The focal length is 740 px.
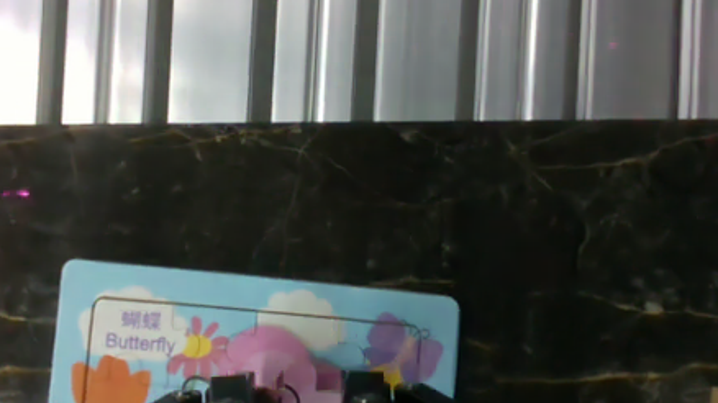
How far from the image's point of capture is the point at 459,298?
0.930 feet

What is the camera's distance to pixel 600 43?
289 millimetres

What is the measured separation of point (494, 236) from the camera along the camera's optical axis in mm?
284

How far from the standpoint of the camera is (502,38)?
11.27 inches

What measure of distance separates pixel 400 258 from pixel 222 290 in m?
0.068

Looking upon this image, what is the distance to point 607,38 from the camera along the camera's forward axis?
11.38 inches

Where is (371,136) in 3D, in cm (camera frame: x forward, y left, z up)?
(28.1, -0.5, 2.5)

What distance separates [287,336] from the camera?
0.901ft

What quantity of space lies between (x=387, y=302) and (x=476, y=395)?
4.9 centimetres

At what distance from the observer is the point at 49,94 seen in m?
0.274

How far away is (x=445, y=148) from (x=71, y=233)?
0.145 metres

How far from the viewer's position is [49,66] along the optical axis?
274 millimetres

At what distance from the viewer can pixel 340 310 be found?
27.7 cm

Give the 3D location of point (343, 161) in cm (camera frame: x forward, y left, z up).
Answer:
(28.0, 0.6, 1.5)

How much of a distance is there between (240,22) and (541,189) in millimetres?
131

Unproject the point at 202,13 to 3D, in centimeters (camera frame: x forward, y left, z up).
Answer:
(27.9, 6.0, 7.2)

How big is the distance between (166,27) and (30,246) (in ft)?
0.320

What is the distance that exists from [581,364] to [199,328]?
143 mm
